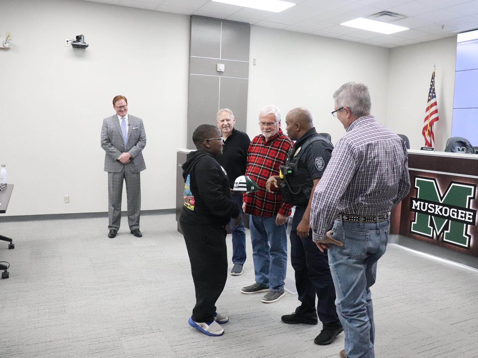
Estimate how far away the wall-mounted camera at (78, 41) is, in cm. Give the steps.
Edge pixels: (71, 45), (88, 45)
Actual size ≈ 23.9 cm
Size in pixels = 88 − 71 = 17 px
Focal length ≈ 420 px
Distance = focal length × actual size / size in pixels = 420 × 23.9 / 17 = 590.5 cm
